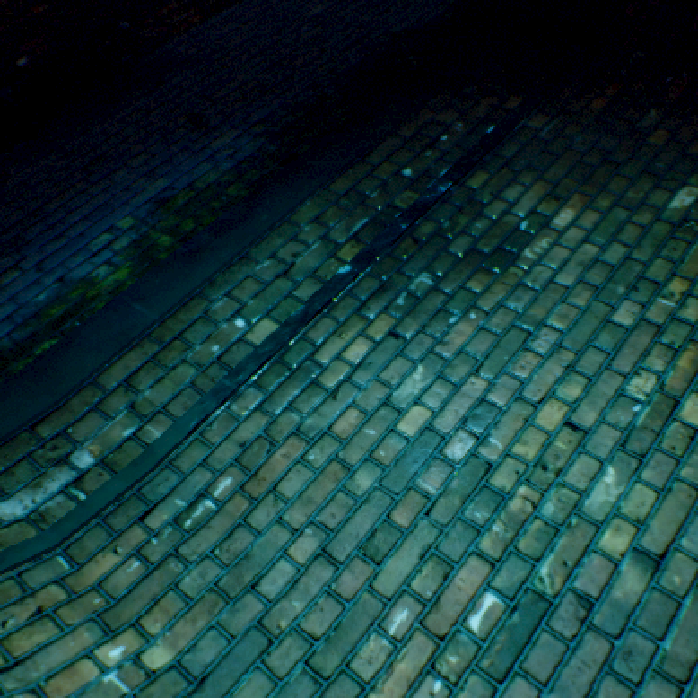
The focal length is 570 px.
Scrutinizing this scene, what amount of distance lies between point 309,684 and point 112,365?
4.90ft

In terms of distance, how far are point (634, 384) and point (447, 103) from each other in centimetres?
202

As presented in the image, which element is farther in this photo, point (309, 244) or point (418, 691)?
point (309, 244)

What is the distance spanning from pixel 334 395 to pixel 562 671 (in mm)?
1161

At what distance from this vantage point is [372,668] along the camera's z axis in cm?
147

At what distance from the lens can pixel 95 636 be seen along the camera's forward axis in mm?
1547

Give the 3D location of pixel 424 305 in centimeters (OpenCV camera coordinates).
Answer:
(31, -16, 235)

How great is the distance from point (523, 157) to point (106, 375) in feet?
7.05

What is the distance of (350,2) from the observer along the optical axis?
4274mm

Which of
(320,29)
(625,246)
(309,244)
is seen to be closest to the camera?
(625,246)

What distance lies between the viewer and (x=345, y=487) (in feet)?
6.08

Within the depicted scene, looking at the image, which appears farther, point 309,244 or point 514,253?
point 309,244

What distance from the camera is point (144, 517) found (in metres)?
1.86

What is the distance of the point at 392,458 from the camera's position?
1902 millimetres

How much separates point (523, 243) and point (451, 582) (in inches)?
59.6

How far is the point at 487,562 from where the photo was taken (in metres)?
1.62

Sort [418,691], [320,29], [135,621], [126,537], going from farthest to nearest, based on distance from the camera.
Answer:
1. [320,29]
2. [126,537]
3. [135,621]
4. [418,691]

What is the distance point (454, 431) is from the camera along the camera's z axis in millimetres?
1938

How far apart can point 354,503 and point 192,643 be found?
2.06ft

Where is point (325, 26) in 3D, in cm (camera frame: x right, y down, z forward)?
(-14, -205, 409)

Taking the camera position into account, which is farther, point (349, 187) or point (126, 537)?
point (349, 187)

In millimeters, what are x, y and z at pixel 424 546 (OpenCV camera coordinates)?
(232, 608, 1682)

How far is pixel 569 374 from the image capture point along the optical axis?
203 centimetres
